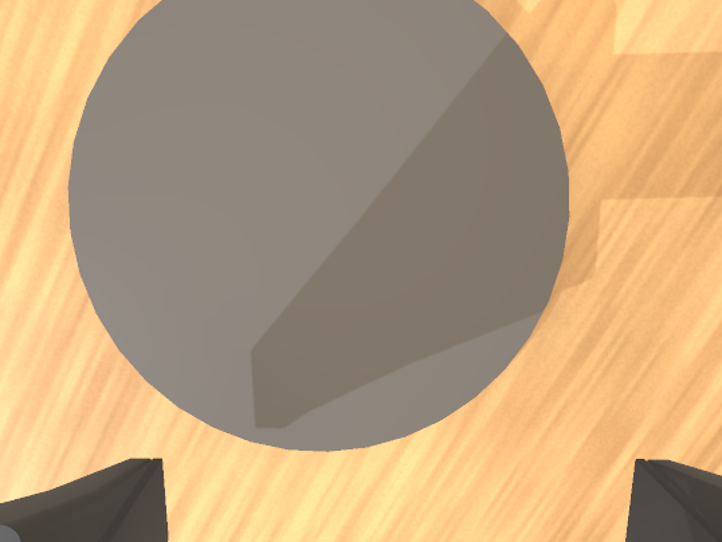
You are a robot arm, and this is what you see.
Move the jaws to point at the coaster near [318, 211]: how far each way?
[1] left 1in / down 2in
[2] left 1in / up 2in
Answer: 2
To point directly at the spot at [24, 61], which way does the arm need to shift in the wrist camera view, upward or downward?
[1] up
[2] down
Answer: 1
Going 1.4in along the direction the fingers point: short of the spot at [24, 61] still?
[1] No
[2] Yes
Answer: 1
